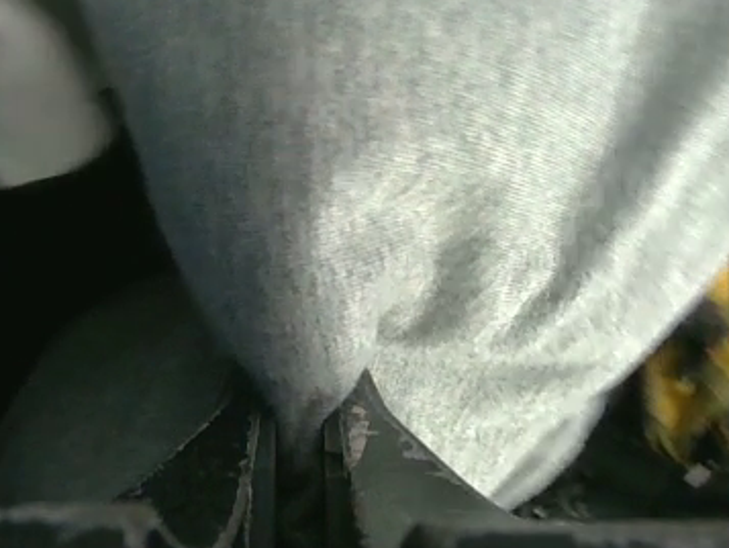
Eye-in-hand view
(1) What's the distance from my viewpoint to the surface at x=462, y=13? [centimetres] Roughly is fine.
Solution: 14 cm.
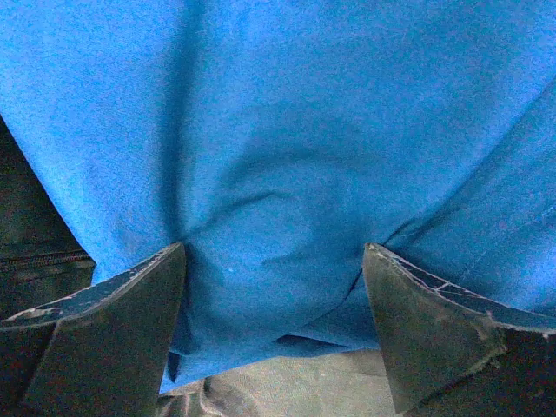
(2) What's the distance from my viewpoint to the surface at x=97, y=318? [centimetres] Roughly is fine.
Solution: 8 cm.
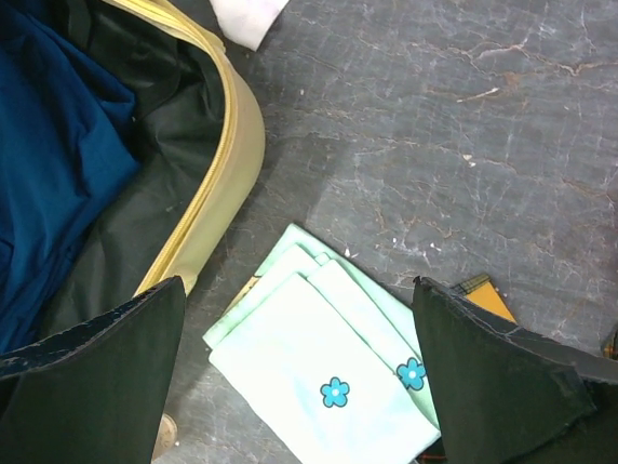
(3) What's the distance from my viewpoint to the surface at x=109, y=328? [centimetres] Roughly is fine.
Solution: 9 cm.
